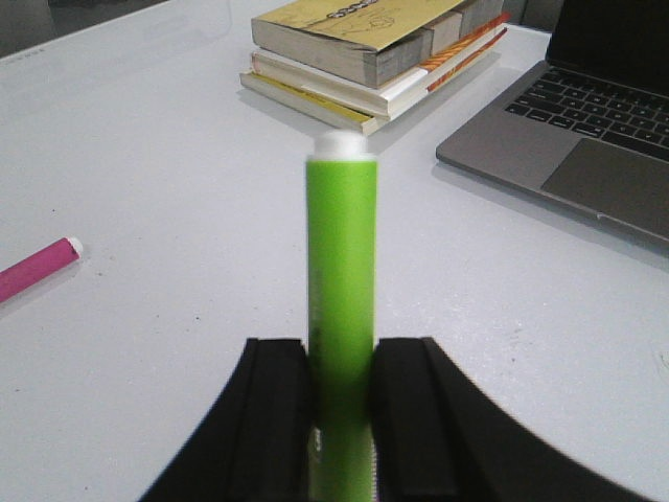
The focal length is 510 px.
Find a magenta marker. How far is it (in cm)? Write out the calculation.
Position in the image: (66, 250)
Edge pixels: (31, 256), (43, 278)
Size in pixels = sqrt((43 - 31)^2 + (278 - 256)^2) = 25 px
Actual size ≈ 1.5 cm
Distance = focal length * actual size / size in pixels = 510 * 1.5 / 25 = 30.6 cm
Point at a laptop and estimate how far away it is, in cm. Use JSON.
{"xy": [575, 135], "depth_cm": 40.9}
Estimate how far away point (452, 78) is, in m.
0.480
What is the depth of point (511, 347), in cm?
27.5
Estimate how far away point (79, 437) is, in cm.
24.1
